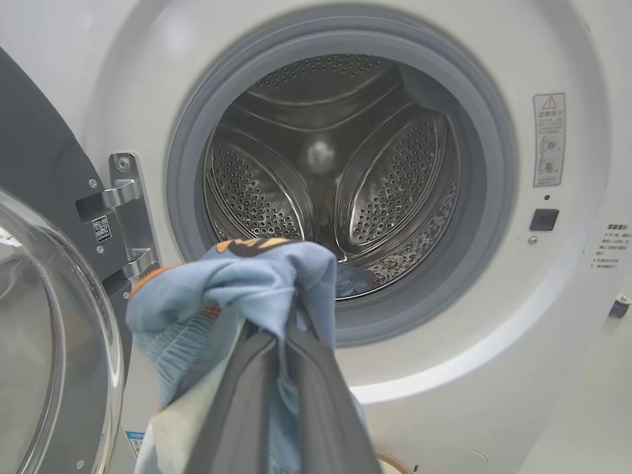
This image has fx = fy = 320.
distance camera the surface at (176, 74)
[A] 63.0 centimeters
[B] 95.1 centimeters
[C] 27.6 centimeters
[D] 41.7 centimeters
C
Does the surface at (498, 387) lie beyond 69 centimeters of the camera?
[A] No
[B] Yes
A
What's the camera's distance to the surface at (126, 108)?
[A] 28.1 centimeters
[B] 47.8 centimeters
A
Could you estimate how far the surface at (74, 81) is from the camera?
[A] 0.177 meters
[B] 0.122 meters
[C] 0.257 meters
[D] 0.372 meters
C
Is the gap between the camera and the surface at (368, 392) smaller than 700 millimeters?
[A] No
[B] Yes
B
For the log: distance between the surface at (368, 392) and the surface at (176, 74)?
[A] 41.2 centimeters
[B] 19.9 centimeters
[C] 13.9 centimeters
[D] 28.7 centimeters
A
